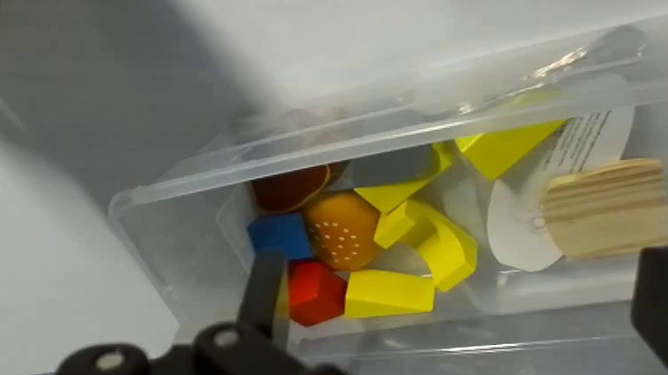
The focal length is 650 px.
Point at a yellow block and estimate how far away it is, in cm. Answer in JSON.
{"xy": [389, 294], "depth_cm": 41.9}
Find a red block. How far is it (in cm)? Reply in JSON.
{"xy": [316, 294], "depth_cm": 40.8}
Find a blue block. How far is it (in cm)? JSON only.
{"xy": [280, 235], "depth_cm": 40.5}
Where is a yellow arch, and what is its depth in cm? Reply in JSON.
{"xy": [446, 249], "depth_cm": 40.5}
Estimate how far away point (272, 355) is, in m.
0.109
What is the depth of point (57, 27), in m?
0.391
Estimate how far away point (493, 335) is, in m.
0.487
